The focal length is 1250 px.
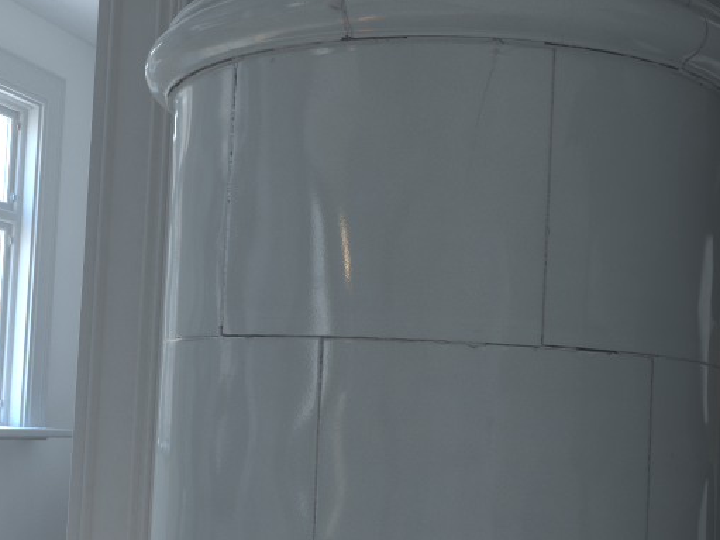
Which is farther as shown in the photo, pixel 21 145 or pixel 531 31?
pixel 21 145

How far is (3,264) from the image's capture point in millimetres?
6076

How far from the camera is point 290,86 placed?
136 cm

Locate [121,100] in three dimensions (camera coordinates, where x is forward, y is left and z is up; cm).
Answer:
(210, 40, 28)

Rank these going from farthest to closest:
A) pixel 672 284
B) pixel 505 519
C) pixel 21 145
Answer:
pixel 21 145
pixel 672 284
pixel 505 519

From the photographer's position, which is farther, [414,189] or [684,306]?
[684,306]

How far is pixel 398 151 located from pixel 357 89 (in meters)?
0.08

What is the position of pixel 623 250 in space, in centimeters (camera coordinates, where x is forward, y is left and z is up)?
(134, -28, 2)

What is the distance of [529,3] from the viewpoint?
1.29 metres

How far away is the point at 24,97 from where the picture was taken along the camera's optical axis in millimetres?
6087

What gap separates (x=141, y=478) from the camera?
200 cm

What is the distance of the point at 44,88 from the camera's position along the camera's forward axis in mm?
6214

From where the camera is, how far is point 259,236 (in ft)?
4.47

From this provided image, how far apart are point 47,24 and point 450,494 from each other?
18.2 feet

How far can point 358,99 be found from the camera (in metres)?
1.33

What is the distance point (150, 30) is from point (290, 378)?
3.20ft

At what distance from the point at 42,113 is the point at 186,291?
502 centimetres

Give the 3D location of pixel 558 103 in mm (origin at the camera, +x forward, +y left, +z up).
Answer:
(1323, -205, 171)

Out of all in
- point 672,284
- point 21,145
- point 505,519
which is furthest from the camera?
point 21,145

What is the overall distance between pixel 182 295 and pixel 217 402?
16 centimetres

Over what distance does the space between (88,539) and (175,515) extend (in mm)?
654

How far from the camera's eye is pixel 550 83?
1323 millimetres

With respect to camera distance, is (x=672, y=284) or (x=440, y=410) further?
(x=672, y=284)
